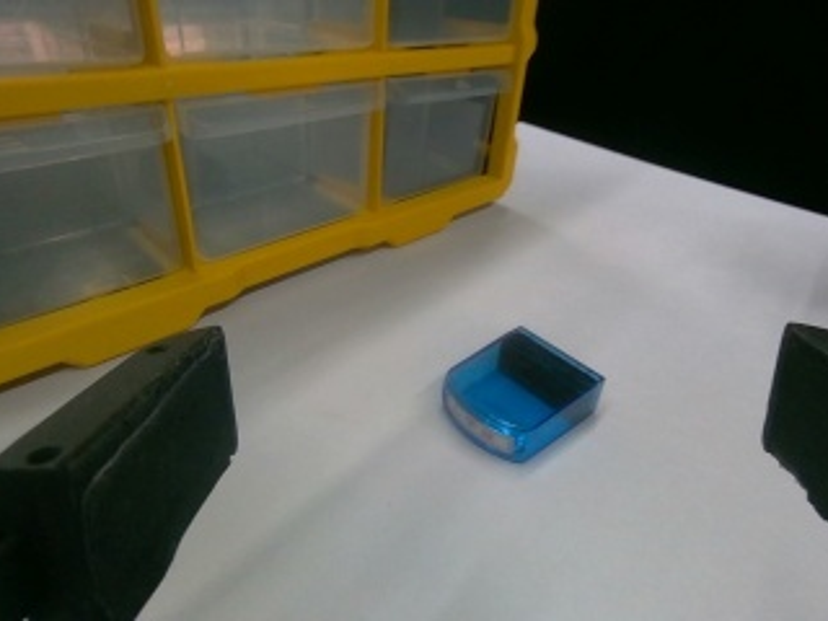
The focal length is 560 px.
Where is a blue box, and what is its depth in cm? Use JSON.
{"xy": [521, 389], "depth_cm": 25.6}
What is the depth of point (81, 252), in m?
0.241
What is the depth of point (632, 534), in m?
0.212
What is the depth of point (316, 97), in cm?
28.1
